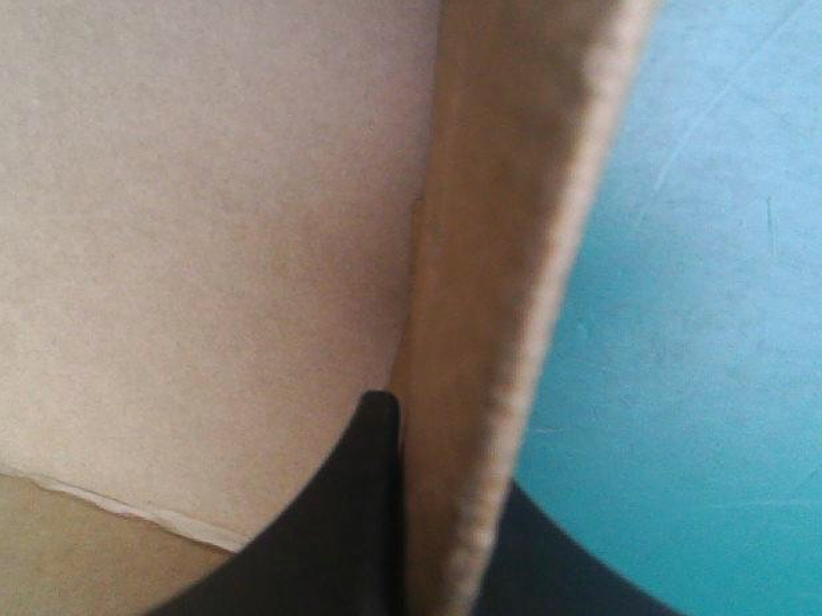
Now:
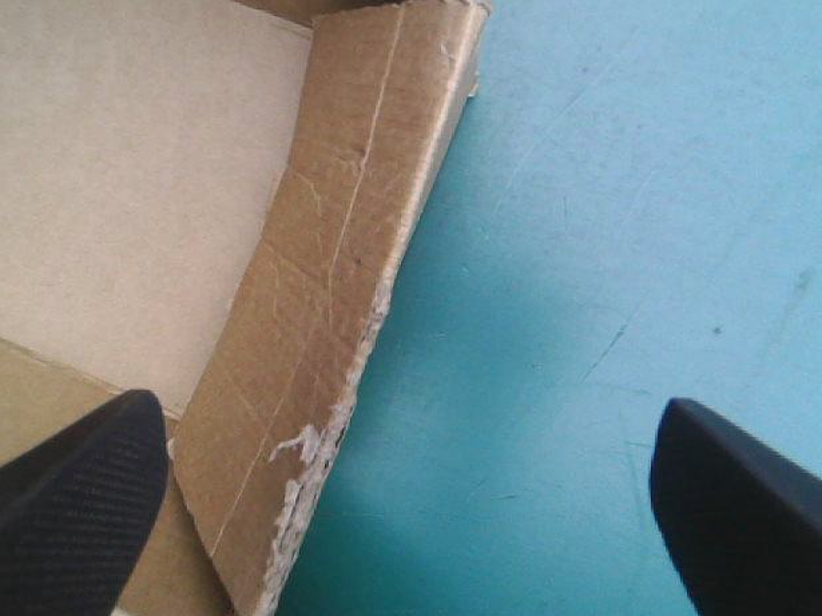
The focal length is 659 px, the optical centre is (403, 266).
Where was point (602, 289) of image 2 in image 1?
out of view
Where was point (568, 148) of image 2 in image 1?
[780, 107]
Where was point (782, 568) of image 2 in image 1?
on the gripper
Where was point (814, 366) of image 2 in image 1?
out of view
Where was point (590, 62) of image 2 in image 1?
out of view
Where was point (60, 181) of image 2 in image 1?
out of view
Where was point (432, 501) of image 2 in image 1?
out of view
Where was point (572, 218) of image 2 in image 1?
[782, 234]
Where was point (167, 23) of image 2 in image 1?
out of view
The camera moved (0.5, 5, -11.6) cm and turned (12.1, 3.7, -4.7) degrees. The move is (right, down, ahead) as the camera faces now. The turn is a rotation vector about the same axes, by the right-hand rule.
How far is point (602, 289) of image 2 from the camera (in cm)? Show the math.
Same point in image 1: out of view, so can't triangulate
Depth by eye ≈ 26.5 cm
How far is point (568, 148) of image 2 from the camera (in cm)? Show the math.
Same point in image 1: (780, 107)
Lens distortion: small
Without the rotation = (780, 107) rotated by (-12.1, -3.7, 4.7) degrees = (723, 280)
Shift in x = 723 − 568 = 155 px
Pixels from centre = 723 − 403 = 320 px
Depth = (focal length × move right − pixels from centre × move ahead) / shift = (659 × 0.5 − 320 × (-11.6)) / 155 = (329.5 − (-3712)) / 155 = 4041.5 / 155 = 26.1 cm
